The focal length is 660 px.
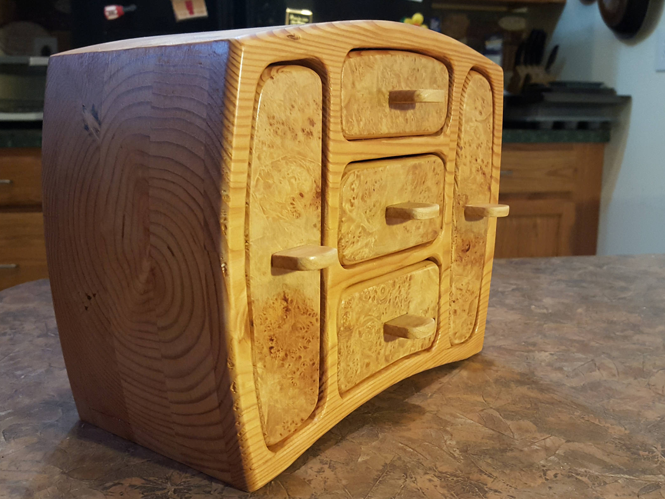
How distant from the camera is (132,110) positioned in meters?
0.48

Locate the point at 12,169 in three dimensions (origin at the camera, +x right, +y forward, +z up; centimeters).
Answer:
(-97, 198, 24)

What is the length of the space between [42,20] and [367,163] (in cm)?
248

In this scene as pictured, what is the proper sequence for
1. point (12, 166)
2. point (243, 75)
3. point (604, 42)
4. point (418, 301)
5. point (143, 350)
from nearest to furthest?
1. point (243, 75)
2. point (143, 350)
3. point (418, 301)
4. point (12, 166)
5. point (604, 42)

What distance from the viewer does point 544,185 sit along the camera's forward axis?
2.43 metres

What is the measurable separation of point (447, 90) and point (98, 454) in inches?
18.3

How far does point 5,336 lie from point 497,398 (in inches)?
22.0

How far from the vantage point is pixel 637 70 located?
223 centimetres

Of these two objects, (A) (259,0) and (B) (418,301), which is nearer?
(B) (418,301)

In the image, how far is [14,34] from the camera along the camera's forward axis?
8.48 feet

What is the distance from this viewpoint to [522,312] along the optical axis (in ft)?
2.97

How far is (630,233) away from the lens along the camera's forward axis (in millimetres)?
2286

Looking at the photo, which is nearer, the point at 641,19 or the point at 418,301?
the point at 418,301

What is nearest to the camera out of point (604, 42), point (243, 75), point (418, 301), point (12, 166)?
point (243, 75)

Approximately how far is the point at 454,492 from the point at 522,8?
2929 millimetres

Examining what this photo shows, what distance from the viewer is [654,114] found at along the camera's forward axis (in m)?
2.16

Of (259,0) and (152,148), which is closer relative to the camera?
(152,148)

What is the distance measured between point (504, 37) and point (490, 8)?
0.48 feet

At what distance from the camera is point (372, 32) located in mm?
554

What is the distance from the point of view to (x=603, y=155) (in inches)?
96.4

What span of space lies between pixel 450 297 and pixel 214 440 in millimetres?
334

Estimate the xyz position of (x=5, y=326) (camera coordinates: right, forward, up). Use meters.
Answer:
(-0.40, 0.80, -0.09)

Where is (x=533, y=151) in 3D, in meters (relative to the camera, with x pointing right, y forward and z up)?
(0.72, 2.37, 0.35)
